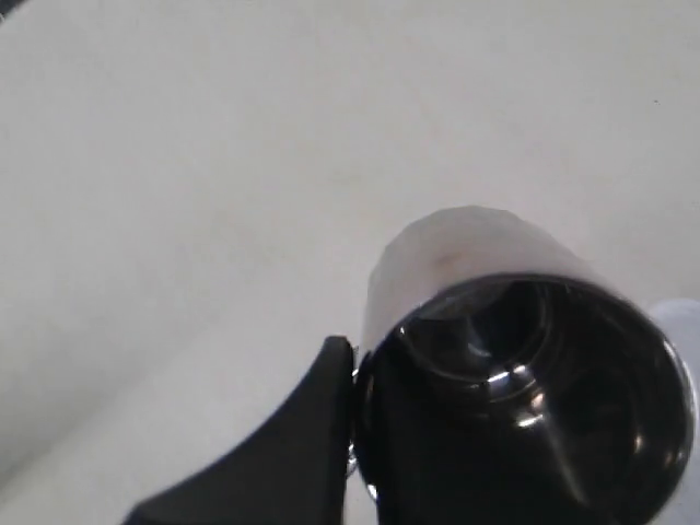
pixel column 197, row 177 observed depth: 408mm
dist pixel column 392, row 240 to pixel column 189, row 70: 227mm
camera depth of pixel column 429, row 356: 166mm
